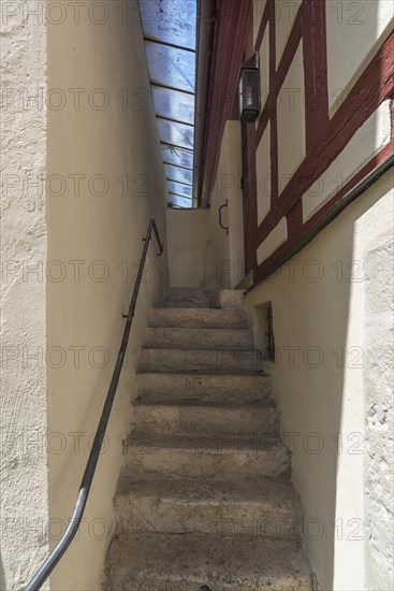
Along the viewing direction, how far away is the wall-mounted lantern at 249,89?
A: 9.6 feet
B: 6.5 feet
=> A: 9.6 feet
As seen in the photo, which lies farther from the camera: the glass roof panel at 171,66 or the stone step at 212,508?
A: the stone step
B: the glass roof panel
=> B: the glass roof panel
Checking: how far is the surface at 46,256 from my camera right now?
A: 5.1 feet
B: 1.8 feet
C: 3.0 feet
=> A: 5.1 feet
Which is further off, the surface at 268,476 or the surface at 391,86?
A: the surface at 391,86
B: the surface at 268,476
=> B: the surface at 268,476
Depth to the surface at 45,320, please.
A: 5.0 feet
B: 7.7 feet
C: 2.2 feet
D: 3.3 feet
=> A: 5.0 feet
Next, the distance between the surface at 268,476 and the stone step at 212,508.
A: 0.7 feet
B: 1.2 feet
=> B: 1.2 feet
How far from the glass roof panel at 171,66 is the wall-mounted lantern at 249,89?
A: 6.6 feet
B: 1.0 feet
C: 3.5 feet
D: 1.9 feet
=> A: 6.6 feet
